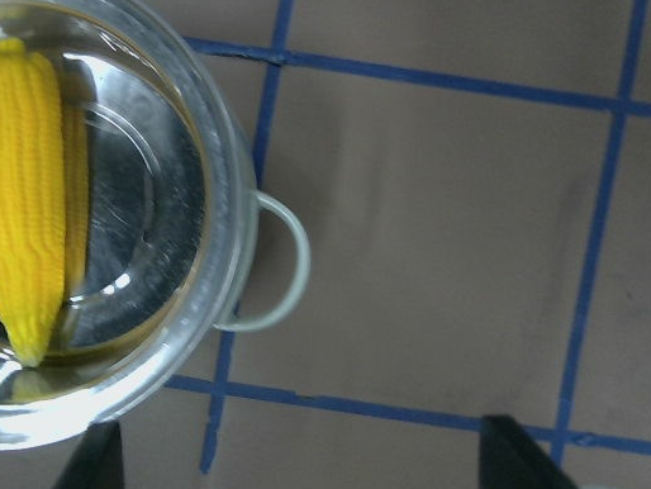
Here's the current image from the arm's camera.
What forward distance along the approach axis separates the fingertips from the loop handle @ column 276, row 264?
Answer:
Approx. 252 mm.
